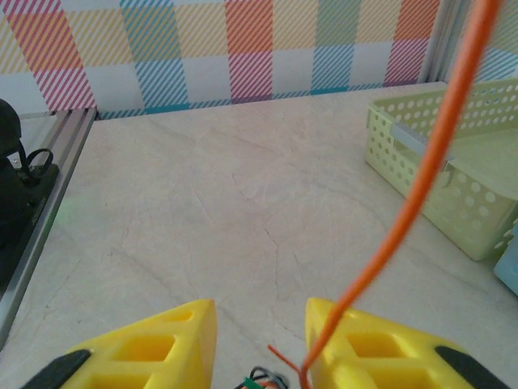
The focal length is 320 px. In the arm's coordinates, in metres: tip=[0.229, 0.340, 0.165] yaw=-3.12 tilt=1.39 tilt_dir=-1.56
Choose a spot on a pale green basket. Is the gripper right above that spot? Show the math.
Pale green basket: pixel (472, 203)
Going straight down, the gripper lands: below the picture
Gap right in the picture: about 0.188 m
Gap up in the picture: about 0.163 m
Picture right, in the arm's axes = (cos(yaw), sin(yaw)) = (cos(-3.12), sin(-3.12)) = (-1.000, -0.022)
Picture up, in the arm's axes = (-sin(yaw), cos(yaw)) = (0.022, -1.000)
Move = gap right * picture right + gap up * picture up = 0.188 * (-1.000, -0.022) + 0.163 * (0.022, -1.000) = (-0.184, -0.167) m
New position = tip + move = (0.229, 0.340) + (-0.184, -0.167) = (0.045, 0.173) m
Distance to move = sqrt((-0.184)^2 + (-0.167)^2) = 0.248 m
Lined up (within 0.02 m)? 0.248 >= 0.02, so no
